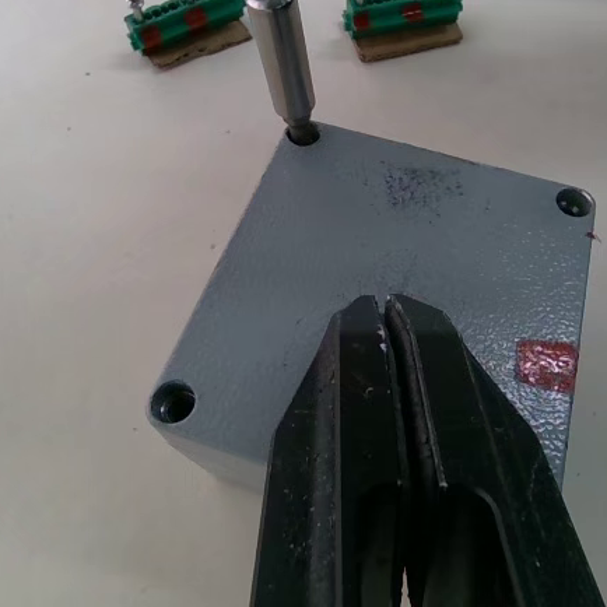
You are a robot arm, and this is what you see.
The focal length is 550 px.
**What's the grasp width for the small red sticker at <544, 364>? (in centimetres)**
1.1 cm.

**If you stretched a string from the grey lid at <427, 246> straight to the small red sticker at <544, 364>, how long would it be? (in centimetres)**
3.2 cm.

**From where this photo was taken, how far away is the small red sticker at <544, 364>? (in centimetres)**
10.1 cm.

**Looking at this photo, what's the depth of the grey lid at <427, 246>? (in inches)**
4.5 in.

